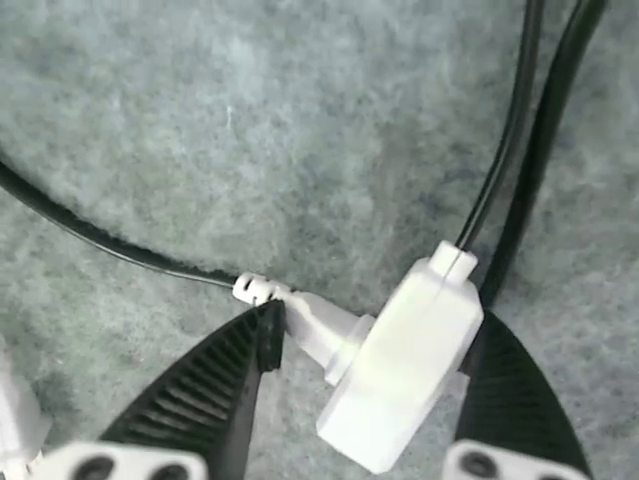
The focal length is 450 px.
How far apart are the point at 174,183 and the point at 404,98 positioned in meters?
0.06

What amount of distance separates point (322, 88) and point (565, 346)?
98 millimetres

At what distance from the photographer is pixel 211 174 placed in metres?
0.11

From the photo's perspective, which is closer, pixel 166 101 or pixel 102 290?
pixel 166 101

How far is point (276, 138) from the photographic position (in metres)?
0.11

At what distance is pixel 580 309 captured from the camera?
12.4cm

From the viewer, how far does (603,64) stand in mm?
101

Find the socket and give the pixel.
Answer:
(404, 375)

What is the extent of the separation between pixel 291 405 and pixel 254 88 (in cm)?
9.4

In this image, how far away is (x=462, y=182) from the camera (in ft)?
0.37

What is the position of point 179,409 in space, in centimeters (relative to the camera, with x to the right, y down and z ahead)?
(-2.9, 3.3, 8.7)

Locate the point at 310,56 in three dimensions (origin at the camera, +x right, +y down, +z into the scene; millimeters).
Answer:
(-4, -42, 103)

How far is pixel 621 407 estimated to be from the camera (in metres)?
0.14

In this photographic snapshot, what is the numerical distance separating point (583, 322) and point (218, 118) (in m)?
0.11

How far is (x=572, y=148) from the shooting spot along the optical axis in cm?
10.8

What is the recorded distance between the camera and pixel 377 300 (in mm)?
126

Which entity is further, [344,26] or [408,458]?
[408,458]

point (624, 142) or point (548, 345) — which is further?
point (548, 345)
